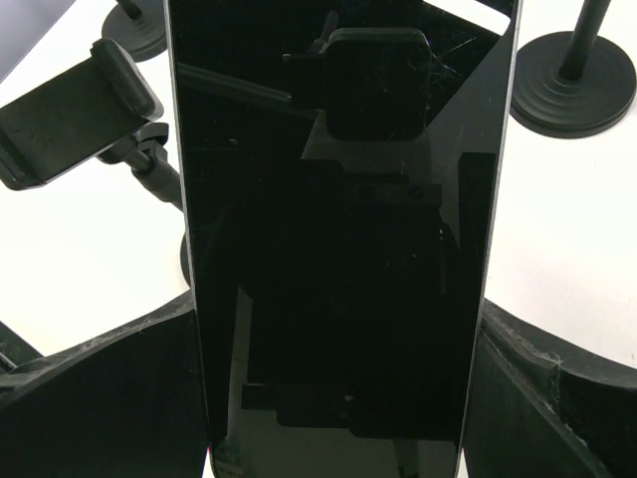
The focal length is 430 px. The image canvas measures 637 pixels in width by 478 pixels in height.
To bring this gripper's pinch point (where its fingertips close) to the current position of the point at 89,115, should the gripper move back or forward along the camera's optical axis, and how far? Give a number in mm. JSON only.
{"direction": "forward", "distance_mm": 47}

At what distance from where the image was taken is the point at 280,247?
98 millimetres

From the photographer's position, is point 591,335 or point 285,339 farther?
point 591,335

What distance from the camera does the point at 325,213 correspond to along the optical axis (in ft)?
0.308

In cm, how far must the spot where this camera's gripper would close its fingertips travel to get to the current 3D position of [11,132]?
16.4

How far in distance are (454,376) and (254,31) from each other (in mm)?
90

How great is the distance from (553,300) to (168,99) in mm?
450

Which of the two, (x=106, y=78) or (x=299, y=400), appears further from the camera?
(x=106, y=78)

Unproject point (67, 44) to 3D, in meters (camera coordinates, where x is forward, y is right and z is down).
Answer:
(0.593, -0.338, -0.262)

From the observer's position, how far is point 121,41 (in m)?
0.540

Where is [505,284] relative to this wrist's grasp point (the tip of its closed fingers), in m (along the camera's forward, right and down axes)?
(0.182, 0.141, 0.018)

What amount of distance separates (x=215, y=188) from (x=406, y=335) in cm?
5.5

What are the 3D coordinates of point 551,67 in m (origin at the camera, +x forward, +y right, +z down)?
(0.375, 0.213, -0.156)

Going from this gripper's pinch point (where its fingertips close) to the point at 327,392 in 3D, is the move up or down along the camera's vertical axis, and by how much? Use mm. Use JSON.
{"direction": "down", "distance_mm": 21}

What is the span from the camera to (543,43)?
0.388 metres

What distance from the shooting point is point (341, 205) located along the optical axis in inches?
3.66

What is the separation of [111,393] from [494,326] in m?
0.079

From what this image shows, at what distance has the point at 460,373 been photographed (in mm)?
103

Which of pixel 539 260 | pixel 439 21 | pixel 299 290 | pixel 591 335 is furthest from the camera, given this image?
pixel 539 260

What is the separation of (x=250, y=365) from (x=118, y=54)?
154mm

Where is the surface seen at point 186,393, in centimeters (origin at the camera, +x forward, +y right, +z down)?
(10.4, -3.1, 3.7)

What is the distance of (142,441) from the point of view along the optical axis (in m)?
0.084

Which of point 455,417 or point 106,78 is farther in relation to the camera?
point 106,78

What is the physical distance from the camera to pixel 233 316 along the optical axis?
0.342 ft

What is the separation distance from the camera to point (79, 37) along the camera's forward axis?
59.2cm

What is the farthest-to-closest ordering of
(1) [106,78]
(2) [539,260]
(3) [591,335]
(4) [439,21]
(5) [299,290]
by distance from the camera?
(2) [539,260]
(3) [591,335]
(1) [106,78]
(5) [299,290]
(4) [439,21]

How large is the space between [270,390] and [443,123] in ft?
0.250
